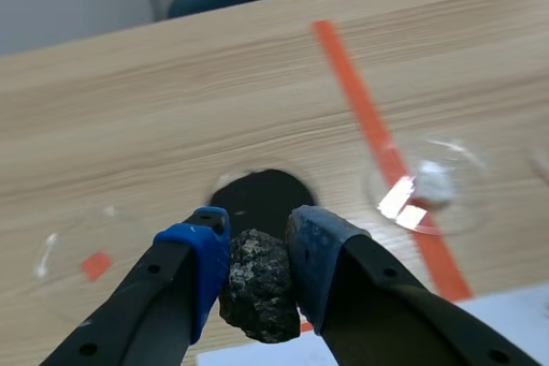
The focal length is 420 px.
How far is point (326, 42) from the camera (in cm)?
42.2
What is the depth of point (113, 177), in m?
0.361
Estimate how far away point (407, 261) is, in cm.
28.7
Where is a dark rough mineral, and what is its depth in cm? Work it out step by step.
Location: (256, 296)
Edge pixels: (221, 294), (290, 281)
Apparent size = √((290 - 221)² + (294 - 281)²) = 70 px
Physical size ≈ 2.4 cm
Distance from the camera = focal length · physical size / apparent size = 420 · 2.4 / 70 = 14.4 cm
